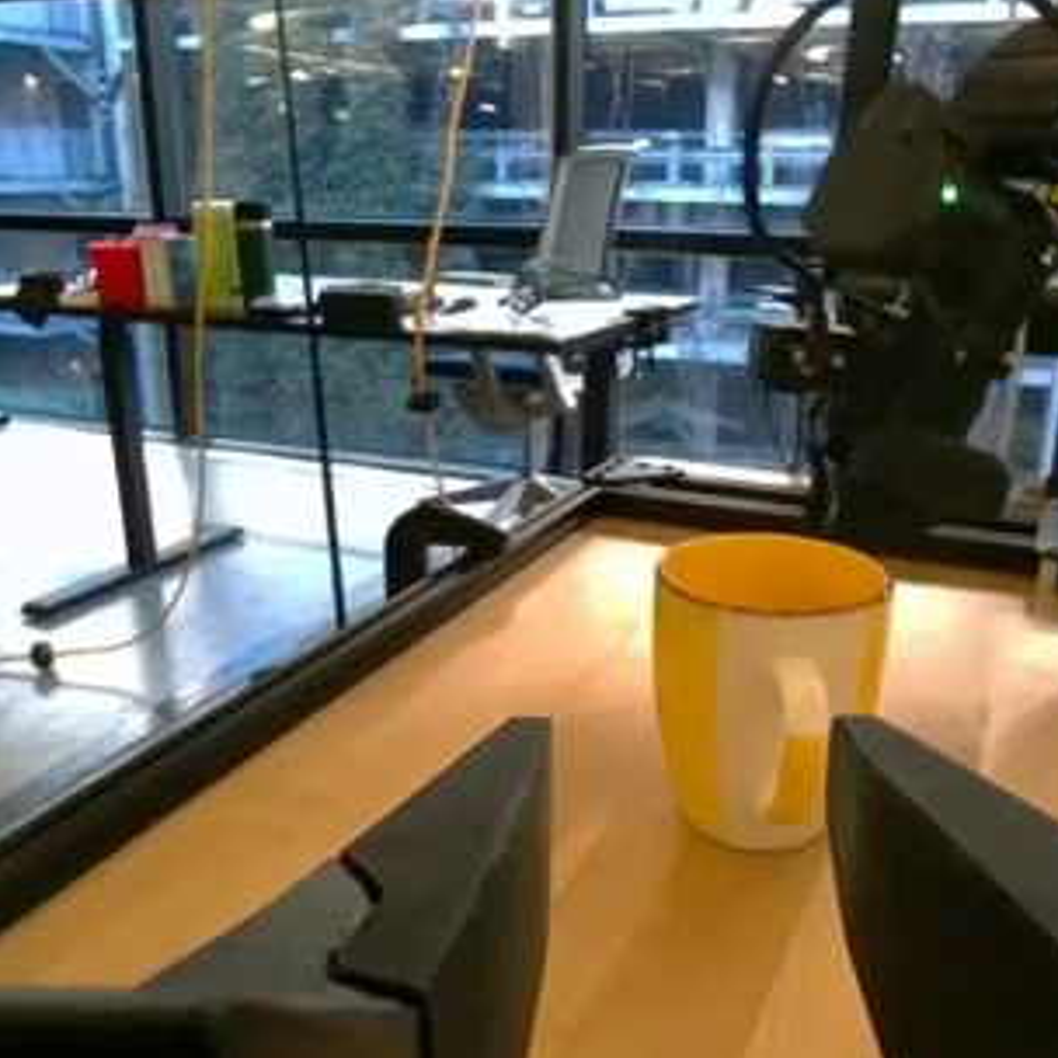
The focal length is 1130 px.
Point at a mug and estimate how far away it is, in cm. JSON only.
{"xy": [770, 617], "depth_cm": 37.6}
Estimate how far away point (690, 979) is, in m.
0.358
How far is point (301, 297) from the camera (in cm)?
238.4
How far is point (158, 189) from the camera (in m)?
3.725
